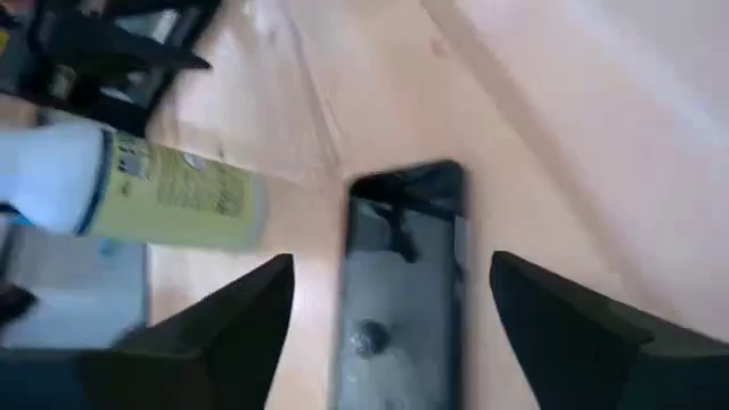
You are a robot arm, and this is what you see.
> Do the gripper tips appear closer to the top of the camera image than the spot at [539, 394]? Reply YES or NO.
YES
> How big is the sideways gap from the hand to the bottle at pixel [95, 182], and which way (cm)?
Left 15.4 centimetres
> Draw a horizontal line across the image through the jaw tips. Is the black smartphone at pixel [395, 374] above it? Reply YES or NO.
NO
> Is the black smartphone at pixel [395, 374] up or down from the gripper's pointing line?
Down
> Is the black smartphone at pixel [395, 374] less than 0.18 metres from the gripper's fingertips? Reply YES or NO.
YES
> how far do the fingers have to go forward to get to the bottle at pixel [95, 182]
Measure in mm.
91 millimetres
